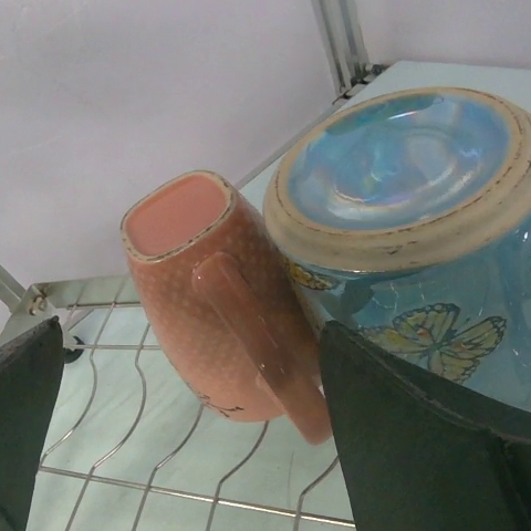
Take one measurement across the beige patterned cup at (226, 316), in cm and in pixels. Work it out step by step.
Physical size ≈ 11.8 cm
Opposite edges: (167, 183), (272, 417)
Size in the image = √((272 - 167)² + (417 - 183)²) = 256 px
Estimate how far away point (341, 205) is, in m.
0.143
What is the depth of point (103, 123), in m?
0.442
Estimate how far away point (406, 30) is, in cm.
48.1
